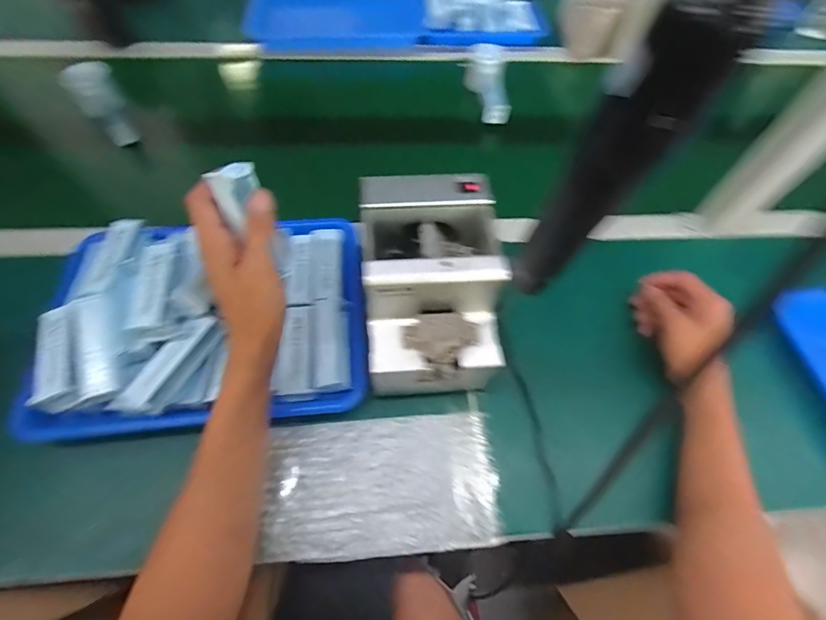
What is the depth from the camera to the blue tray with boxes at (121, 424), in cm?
43.1
